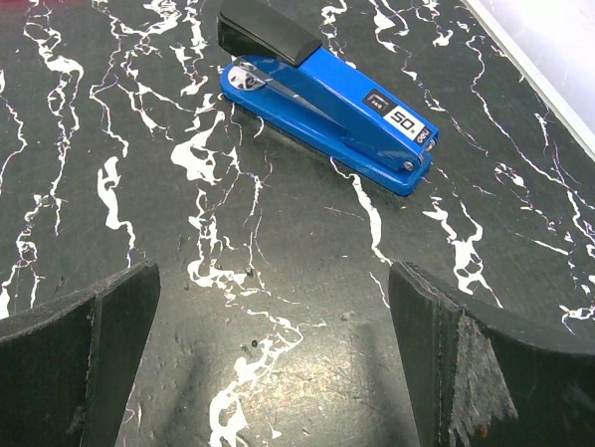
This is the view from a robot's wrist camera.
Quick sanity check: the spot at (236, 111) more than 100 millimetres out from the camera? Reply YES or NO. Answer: YES
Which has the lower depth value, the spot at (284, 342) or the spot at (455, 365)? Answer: The spot at (455, 365)
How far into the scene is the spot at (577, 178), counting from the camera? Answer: 233 millimetres
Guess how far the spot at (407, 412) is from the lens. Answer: 172 millimetres
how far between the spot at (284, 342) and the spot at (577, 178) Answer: 198 millimetres
